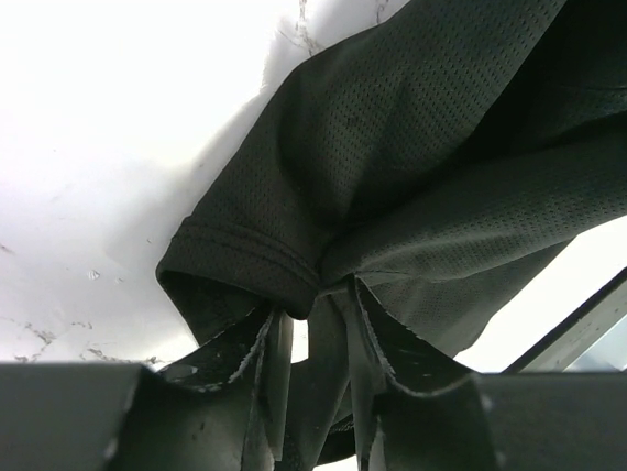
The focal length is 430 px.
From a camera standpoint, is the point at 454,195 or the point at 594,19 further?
the point at 454,195

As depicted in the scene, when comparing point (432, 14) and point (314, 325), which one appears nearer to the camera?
point (432, 14)

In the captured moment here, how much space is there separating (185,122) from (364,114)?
0.044 metres

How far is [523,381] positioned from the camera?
3.3 centimetres

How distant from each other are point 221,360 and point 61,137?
0.057 meters

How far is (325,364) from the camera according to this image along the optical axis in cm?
18.3

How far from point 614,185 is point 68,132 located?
12.7 centimetres

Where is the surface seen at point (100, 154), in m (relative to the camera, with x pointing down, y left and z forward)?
(-0.018, 0.047, 0.096)

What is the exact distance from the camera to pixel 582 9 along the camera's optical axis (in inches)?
3.83

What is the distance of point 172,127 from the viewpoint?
0.101m

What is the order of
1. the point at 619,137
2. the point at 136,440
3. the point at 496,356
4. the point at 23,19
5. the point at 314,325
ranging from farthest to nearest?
the point at 496,356 → the point at 314,325 → the point at 619,137 → the point at 23,19 → the point at 136,440

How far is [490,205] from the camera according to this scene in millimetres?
115

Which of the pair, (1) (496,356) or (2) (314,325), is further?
(1) (496,356)

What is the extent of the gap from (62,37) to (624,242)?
435 millimetres

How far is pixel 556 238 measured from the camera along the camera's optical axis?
0.117m

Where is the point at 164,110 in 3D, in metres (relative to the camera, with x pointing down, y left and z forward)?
(-0.028, 0.034, 0.098)

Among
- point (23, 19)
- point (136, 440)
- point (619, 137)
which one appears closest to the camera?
point (136, 440)

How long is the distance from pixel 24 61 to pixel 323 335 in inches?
5.35

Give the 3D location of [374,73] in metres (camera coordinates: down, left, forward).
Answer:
(-0.038, -0.014, 0.101)

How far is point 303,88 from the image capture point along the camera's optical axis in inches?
4.26

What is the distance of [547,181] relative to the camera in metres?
0.110

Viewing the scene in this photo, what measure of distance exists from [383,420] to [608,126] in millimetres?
90

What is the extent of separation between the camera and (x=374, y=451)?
0.079 meters
